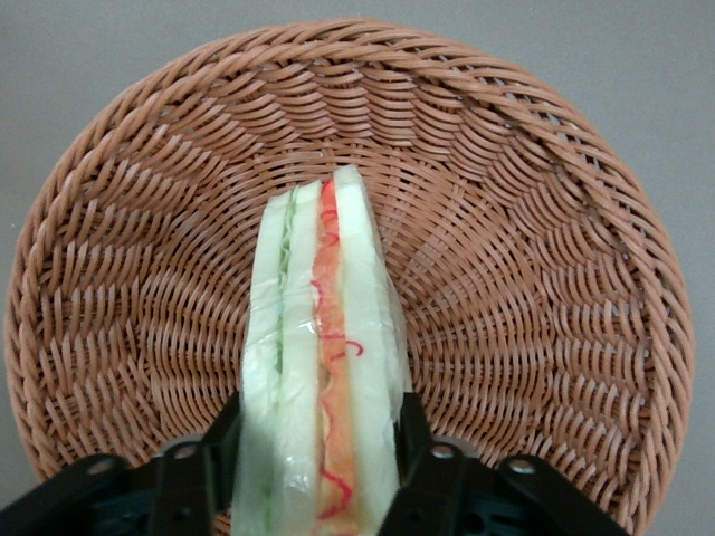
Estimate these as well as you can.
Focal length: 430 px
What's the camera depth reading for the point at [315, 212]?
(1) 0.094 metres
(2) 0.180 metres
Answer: (2) 0.180 metres
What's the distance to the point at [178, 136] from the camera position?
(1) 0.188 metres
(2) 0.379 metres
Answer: (1) 0.188 metres
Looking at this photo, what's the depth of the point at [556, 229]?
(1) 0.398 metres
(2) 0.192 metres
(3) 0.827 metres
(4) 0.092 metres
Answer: (2) 0.192 metres
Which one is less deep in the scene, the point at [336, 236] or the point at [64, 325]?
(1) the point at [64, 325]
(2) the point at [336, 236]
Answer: (2) the point at [336, 236]
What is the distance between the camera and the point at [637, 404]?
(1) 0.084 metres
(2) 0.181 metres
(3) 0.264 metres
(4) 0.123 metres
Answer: (2) 0.181 metres
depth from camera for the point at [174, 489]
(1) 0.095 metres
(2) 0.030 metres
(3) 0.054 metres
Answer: (1) 0.095 metres
